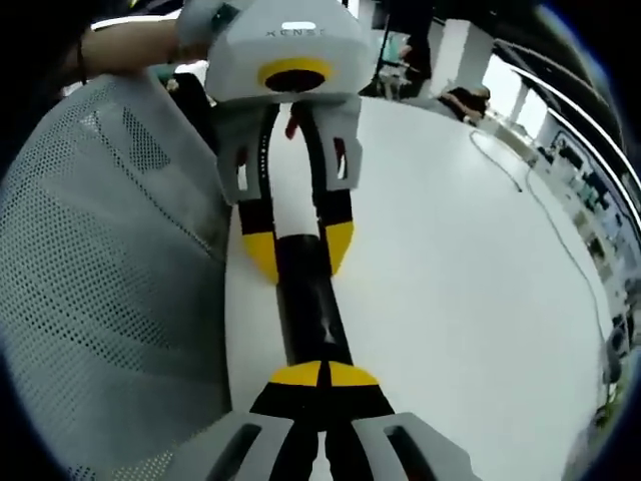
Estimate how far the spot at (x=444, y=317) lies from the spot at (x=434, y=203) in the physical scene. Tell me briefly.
Estimated: 6.4 inches.

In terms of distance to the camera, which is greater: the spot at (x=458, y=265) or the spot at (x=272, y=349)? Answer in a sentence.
The spot at (x=458, y=265) lies farther out.

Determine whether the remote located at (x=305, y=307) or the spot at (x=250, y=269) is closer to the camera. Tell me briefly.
The remote located at (x=305, y=307), it seems.

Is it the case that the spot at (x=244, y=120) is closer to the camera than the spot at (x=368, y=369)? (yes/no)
yes

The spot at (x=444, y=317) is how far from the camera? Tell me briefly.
Estimated at 7.0 inches.

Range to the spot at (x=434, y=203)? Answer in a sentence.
It's about 10.3 inches away.

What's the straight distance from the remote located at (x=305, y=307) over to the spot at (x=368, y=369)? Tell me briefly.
Straight line: 2.8 inches.

